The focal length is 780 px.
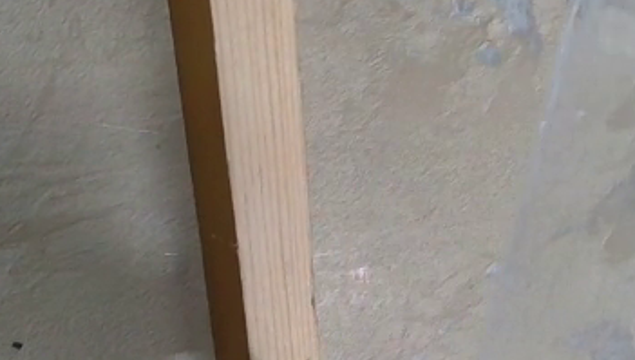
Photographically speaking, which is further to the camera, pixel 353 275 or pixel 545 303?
pixel 545 303

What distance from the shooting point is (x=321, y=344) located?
174 mm

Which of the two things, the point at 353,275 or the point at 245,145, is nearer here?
the point at 245,145

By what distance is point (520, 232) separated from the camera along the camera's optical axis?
19.5cm

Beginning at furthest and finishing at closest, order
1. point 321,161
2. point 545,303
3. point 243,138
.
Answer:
point 545,303
point 321,161
point 243,138

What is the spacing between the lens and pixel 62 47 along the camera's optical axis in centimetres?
13.2

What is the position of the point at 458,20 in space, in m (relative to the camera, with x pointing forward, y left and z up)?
(0.169, -0.029, 0.033)

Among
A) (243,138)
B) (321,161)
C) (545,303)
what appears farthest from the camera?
(545,303)

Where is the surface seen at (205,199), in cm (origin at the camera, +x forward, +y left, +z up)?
(14.7, 2.1, -0.4)

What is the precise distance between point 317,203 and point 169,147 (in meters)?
0.04

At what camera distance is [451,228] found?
0.603ft

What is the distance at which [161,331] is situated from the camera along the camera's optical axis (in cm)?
15.4

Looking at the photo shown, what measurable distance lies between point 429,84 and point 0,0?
87mm

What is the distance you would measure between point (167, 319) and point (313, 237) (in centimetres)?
3.5

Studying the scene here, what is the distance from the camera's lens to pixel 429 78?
0.17m

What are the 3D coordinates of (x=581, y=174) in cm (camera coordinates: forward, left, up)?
(20.0, -6.6, 0.1)

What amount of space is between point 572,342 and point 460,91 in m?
0.09

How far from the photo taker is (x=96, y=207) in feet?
0.46

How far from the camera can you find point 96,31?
0.439ft

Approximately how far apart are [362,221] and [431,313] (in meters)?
0.03

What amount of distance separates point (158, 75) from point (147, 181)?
2.0 centimetres

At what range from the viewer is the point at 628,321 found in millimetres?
226
